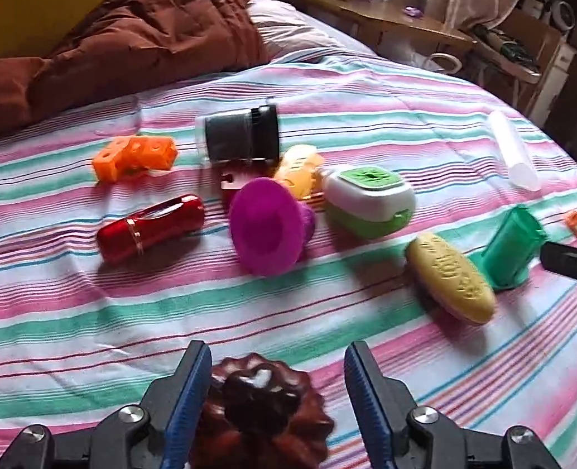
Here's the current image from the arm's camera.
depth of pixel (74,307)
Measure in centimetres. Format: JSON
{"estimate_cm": 16.5}

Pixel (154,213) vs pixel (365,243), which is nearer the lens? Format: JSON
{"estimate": "pixel (154,213)"}

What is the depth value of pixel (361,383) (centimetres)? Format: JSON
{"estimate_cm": 9.4}

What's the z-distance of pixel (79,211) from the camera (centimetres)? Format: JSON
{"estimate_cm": 21.6}

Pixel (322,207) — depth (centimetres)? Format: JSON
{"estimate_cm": 25.5}

